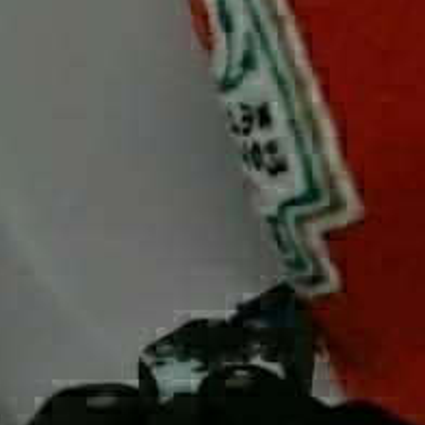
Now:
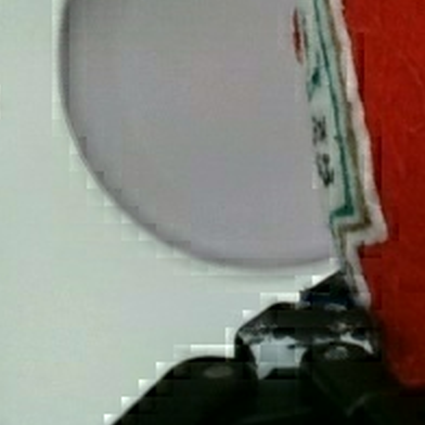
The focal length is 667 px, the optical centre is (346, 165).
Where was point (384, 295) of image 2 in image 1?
moved
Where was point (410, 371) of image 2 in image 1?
moved
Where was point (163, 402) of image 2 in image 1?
on the gripper
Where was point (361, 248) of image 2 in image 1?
moved
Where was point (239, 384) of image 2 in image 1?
on the gripper
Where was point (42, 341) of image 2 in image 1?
out of view
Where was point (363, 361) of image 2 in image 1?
on the gripper
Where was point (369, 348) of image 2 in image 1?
on the gripper
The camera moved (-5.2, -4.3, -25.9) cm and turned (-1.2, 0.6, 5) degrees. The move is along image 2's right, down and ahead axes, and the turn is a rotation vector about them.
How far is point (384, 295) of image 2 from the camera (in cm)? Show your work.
In image 1: it moved, so can't triangulate
Depth ≈ 12.8 cm
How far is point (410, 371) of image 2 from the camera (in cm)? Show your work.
In image 1: it moved, so can't triangulate
Depth ≈ 12.8 cm
